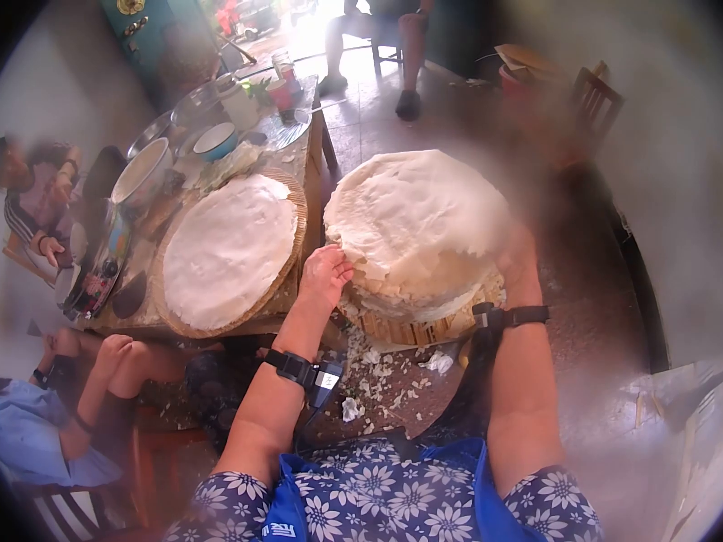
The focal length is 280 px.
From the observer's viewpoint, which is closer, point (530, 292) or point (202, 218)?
point (530, 292)

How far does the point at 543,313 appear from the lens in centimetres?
32.0

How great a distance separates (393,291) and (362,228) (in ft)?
0.449

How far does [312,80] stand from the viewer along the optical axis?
2.645 feet

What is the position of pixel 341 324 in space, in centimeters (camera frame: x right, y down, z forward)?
(-6.5, 17.3, 89.0)

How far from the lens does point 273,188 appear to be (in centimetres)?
55.0

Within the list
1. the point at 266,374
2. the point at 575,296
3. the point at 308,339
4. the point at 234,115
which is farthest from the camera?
the point at 575,296

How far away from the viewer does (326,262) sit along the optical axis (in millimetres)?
412

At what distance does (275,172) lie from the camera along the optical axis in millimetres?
595

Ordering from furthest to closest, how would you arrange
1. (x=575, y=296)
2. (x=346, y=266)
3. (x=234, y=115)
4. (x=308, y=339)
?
(x=575, y=296)
(x=234, y=115)
(x=346, y=266)
(x=308, y=339)

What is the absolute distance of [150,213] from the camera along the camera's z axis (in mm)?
627

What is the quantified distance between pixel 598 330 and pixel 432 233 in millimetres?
813

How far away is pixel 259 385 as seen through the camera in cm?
32.2

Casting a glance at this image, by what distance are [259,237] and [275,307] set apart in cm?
13.9

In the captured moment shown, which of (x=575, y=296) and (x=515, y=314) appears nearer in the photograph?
(x=515, y=314)

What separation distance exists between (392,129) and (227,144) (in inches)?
36.26

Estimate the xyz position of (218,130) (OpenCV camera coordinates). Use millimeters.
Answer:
(-405, -392, 629)

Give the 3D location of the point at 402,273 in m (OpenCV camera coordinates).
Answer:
(0.072, 0.005, 0.480)

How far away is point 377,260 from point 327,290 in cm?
12.2

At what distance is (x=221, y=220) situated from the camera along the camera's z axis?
1.737 ft

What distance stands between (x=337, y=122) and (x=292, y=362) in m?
1.436

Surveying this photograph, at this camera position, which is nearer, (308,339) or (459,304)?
(308,339)

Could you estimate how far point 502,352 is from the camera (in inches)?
12.90
